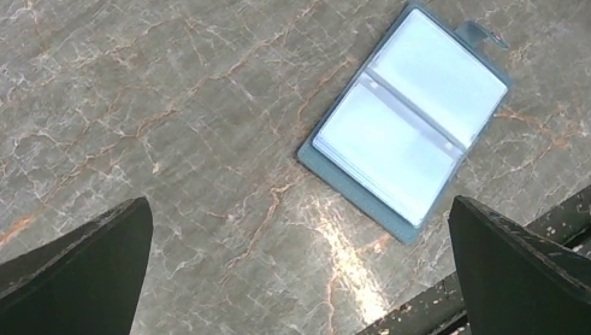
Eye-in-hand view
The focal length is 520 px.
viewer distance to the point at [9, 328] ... 7.9 cm
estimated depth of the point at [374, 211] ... 36.7 cm
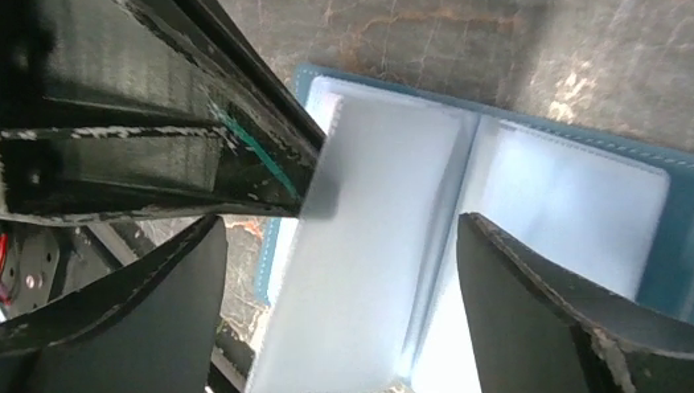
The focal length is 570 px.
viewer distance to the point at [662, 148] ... 15.5 cm
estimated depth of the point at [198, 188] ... 14.5 cm
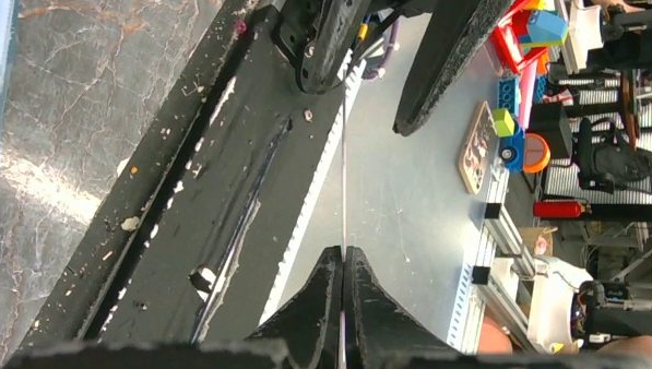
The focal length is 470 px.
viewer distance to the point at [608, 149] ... 318.4 cm
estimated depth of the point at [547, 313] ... 81.9 cm
